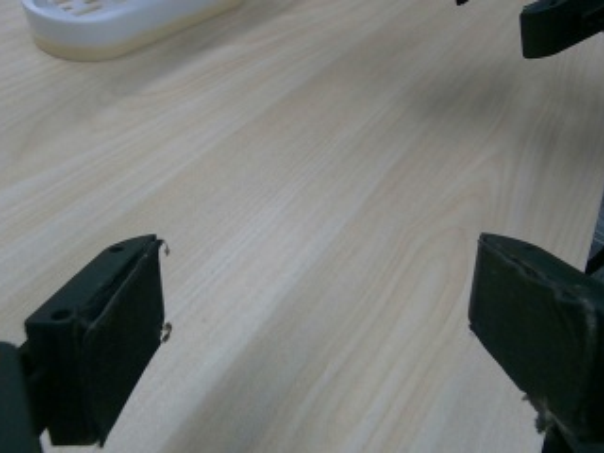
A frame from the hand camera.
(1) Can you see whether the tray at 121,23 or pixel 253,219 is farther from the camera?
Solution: The more distant is the tray at 121,23.
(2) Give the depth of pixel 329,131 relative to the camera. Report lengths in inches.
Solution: Roughly 9.6 in.
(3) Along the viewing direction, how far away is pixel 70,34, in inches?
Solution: Roughly 8.9 in from the viewpoint.
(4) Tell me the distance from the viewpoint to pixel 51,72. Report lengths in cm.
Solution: It's about 22.9 cm away.
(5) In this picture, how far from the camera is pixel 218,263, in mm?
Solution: Approximately 176 mm.
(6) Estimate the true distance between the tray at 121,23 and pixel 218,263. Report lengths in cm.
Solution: Best guess: 16.3 cm.
